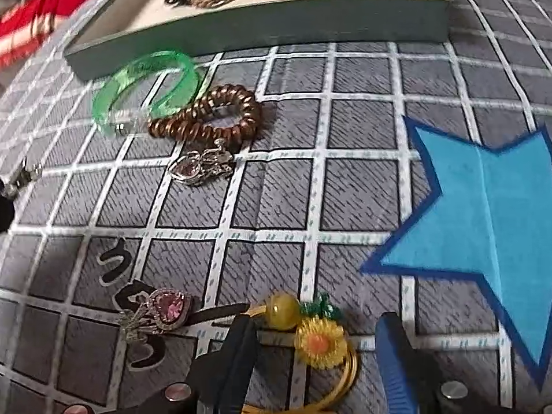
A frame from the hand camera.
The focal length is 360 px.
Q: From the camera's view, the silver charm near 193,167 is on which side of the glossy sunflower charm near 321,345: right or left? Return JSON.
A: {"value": "left"}
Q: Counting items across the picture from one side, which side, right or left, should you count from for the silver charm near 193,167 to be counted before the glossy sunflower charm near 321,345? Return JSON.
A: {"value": "left"}
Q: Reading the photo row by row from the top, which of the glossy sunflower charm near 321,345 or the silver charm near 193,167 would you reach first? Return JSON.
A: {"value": "the silver charm"}
